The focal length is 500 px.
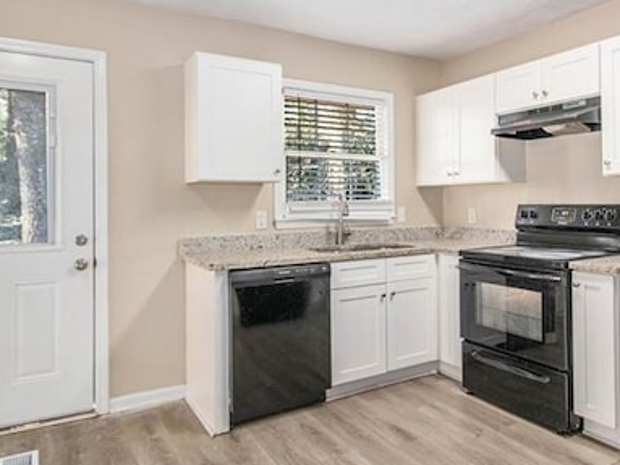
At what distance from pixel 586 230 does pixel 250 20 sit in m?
2.70

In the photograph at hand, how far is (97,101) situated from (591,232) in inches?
126

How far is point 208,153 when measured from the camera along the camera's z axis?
3.16 m

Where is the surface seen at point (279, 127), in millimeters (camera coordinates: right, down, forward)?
(-195, -716, 3399)

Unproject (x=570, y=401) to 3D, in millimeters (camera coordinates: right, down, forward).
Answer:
(1409, 909, 2578)

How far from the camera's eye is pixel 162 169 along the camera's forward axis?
336 centimetres

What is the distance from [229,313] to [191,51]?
1786 millimetres

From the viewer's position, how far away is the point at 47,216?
10.2 feet

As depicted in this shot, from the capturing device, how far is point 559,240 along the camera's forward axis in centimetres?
324

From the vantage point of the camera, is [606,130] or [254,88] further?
[254,88]

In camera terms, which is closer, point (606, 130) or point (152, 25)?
point (606, 130)

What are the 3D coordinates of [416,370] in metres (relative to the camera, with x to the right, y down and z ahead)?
(0.79, 1.00, 3.61)

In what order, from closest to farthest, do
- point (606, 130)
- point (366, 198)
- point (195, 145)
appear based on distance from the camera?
point (606, 130) → point (195, 145) → point (366, 198)

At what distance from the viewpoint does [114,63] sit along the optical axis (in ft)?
10.5

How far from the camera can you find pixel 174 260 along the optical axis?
11.2 feet

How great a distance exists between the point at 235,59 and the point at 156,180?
930mm

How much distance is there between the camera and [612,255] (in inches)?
110

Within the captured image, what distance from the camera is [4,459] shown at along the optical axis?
2750mm

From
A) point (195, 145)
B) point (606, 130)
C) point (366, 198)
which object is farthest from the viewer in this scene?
point (366, 198)

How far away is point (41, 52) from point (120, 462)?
7.49 ft

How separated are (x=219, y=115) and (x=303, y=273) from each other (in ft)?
3.66

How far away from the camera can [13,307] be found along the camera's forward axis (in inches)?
120
